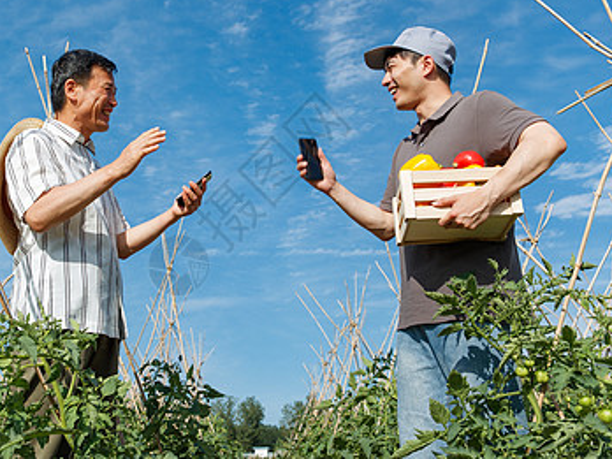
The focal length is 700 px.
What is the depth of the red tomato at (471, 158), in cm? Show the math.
Edges: (452, 163), (485, 161)
Real size ≈ 8.1 cm
Size in pixels = √((485 − 452)² + (163 − 161)²) = 33 px
Distance from the camera = focal length × real size / size in pixels = 700 × 8.1 / 33 = 171.8 cm
